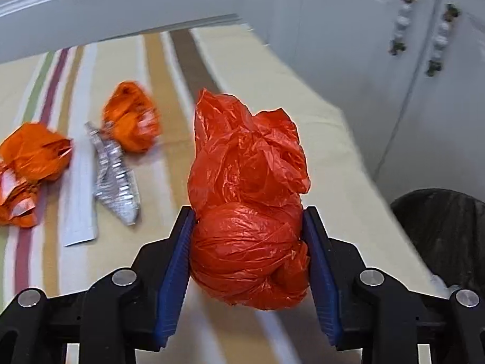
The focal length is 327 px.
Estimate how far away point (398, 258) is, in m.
0.166
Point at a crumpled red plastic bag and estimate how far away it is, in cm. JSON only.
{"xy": [250, 213], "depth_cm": 10.5}
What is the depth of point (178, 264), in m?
0.089
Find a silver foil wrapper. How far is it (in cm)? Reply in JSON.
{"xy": [114, 181], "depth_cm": 18.2}
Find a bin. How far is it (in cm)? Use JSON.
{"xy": [461, 244], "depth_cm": 41.5}
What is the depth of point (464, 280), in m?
0.391
